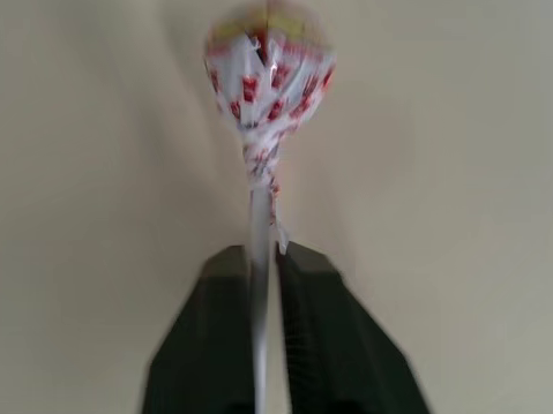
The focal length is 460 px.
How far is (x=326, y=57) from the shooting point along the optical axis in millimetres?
89

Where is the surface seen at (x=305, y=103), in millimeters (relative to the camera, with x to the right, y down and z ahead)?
(5, -20, 89)

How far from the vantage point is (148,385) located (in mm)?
62

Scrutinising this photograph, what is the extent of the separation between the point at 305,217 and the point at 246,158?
21mm

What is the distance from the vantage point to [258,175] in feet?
0.306

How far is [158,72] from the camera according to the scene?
0.329 ft

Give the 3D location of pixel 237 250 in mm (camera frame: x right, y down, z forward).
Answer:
(-8, 9, 88)

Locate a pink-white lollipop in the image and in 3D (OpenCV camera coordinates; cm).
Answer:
[268, 57], at (-0.2, -2.6, 8.1)

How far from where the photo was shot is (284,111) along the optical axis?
0.287 ft

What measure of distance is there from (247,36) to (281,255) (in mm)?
40

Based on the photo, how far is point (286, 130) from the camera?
0.299 ft

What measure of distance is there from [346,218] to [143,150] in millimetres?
49

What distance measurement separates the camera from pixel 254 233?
94mm

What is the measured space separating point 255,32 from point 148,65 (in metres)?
0.032

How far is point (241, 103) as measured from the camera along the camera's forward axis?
0.279ft
